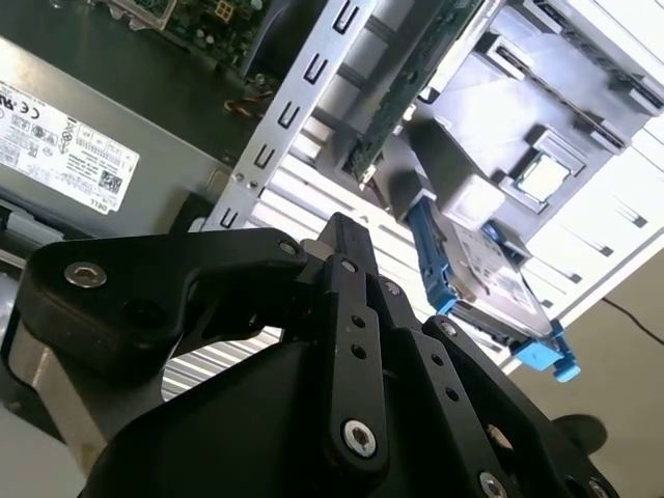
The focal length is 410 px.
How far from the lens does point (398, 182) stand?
0.37m

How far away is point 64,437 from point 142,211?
170mm

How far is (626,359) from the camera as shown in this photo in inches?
64.97

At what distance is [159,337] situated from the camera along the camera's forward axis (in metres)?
0.07

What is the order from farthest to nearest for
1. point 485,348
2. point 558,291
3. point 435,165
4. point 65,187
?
point 485,348 > point 558,291 > point 435,165 > point 65,187

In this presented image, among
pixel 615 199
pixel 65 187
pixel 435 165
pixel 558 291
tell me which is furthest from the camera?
pixel 558 291

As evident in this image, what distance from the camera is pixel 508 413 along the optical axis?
92mm

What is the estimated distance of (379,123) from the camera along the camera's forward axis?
0.29 meters

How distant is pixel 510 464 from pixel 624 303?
1760 mm

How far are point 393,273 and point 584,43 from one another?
250 mm

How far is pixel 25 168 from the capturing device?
8.12 inches

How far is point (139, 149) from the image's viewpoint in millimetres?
200

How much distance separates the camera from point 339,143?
0.35 m

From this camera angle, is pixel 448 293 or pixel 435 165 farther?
pixel 435 165

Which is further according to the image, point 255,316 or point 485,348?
point 485,348

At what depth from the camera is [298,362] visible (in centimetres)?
8.2

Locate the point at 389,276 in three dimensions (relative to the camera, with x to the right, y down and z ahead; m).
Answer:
(0.061, 0.029, 0.428)

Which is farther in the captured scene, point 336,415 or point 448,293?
point 448,293

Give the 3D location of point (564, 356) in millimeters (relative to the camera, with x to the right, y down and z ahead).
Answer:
(159, 73, 276)

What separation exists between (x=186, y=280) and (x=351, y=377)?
0.123 feet

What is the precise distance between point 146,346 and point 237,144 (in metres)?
0.18

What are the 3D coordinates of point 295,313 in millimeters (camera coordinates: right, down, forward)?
(-10, 18, 113)

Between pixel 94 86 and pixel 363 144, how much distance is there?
178 mm
